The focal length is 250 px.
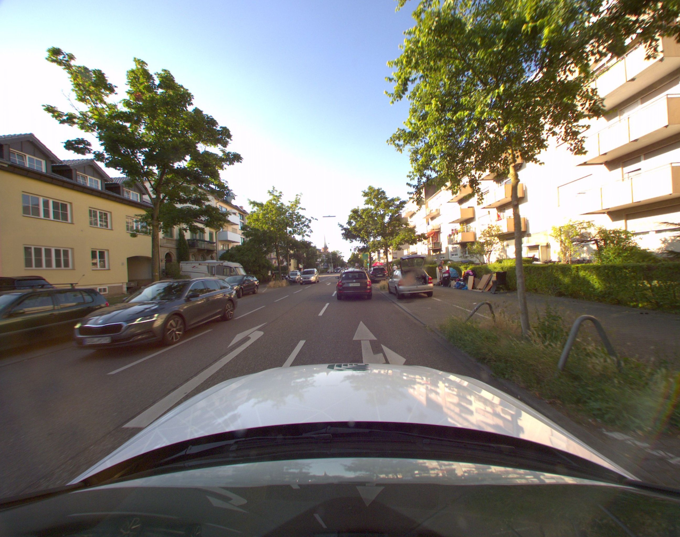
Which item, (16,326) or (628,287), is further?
(628,287)

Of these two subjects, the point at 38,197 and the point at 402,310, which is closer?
the point at 402,310

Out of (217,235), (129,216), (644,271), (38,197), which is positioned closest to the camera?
(644,271)

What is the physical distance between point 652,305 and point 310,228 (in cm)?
2231

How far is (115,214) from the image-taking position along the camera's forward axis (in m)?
20.4

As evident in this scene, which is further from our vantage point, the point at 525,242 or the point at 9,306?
the point at 525,242

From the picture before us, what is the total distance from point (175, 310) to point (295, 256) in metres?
45.9

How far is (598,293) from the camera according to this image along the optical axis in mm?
7144

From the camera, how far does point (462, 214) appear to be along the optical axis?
28.7 metres

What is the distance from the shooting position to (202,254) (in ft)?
103

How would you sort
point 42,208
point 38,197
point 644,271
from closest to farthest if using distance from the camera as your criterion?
point 644,271 < point 38,197 < point 42,208

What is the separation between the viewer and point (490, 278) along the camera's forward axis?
1253 centimetres

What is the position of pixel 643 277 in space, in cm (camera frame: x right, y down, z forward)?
(728, 26, 619)

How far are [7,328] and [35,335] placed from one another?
1.80 ft

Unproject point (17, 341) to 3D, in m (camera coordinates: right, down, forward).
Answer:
(-7.13, 1.60, 5.54)

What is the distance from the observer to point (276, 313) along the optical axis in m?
8.89

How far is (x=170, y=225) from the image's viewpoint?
429 inches

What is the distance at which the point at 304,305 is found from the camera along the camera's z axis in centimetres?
1082

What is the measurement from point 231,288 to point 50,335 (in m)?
4.27

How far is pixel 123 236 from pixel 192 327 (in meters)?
20.8

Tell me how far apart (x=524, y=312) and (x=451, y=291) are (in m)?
9.36

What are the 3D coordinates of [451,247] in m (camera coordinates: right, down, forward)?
(15.01, -2.75, 35.63)

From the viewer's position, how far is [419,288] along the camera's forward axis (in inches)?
452
